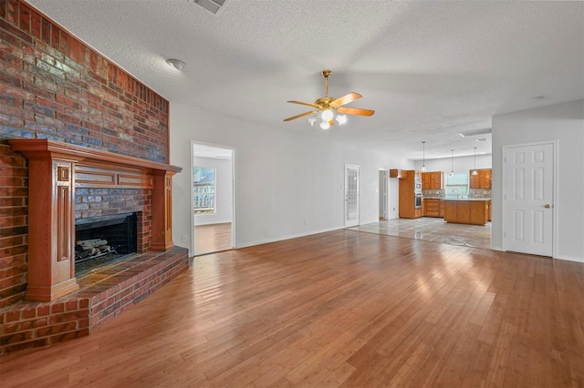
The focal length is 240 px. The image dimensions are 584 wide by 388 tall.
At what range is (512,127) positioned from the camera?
15.1 ft

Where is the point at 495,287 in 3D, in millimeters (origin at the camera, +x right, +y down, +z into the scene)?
(2514, 1153, 2988)

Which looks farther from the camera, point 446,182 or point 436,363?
point 446,182

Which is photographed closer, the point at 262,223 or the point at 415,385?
the point at 415,385

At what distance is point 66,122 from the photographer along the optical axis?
7.70 ft

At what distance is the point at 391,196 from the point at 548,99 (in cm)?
635

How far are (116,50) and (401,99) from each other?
154 inches

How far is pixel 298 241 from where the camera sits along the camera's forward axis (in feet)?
18.7

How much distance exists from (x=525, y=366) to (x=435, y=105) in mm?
3833

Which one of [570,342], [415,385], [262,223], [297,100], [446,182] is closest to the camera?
[415,385]

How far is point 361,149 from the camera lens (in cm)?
848

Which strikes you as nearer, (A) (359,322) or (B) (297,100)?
(A) (359,322)

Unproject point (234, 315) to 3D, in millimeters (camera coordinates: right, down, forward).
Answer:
(-561, 1180, 2348)

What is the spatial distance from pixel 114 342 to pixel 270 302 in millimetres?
1367

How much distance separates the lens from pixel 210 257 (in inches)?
173

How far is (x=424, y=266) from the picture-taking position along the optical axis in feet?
12.5

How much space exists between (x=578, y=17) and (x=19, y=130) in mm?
4750

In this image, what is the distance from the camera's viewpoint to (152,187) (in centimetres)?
355

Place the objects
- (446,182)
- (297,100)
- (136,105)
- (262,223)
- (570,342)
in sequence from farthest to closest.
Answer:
1. (446,182)
2. (262,223)
3. (297,100)
4. (136,105)
5. (570,342)

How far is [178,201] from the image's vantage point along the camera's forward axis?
167 inches

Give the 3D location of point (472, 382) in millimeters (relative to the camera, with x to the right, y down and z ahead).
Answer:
(1128, 1179, 1518)

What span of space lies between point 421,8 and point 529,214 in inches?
179

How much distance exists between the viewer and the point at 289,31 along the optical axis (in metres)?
2.26
